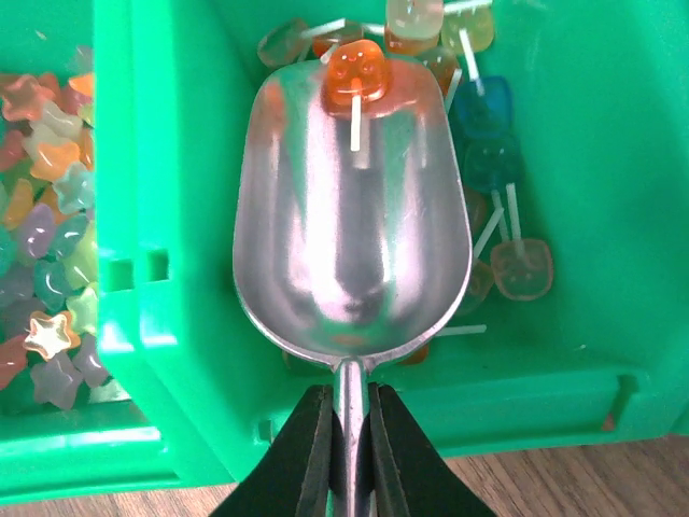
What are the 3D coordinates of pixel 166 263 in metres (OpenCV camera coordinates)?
(-0.037, 0.001, 0.088)

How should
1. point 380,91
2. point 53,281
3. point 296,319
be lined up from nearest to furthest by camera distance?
point 296,319, point 380,91, point 53,281

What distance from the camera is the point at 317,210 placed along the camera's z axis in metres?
0.112

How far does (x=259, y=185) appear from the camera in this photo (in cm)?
11.4

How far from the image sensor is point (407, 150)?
118 mm

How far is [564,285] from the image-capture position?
0.456ft

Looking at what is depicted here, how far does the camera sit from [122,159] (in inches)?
3.66

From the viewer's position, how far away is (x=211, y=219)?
103 mm

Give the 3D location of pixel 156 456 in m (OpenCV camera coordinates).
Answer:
(-0.053, 0.056, 0.118)

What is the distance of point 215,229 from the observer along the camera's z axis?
0.341 feet

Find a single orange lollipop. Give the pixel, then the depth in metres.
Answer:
[357, 70], 0.130 metres

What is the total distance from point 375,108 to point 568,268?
81 mm

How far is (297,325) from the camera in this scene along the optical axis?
9.7cm

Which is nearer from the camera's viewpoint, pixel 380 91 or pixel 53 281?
pixel 380 91

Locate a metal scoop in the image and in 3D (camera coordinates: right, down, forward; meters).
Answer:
(350, 214), at (0.002, -0.012, 0.112)

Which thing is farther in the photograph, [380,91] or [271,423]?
[380,91]

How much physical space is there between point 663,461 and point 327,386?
0.420 feet

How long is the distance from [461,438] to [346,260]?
0.059 metres
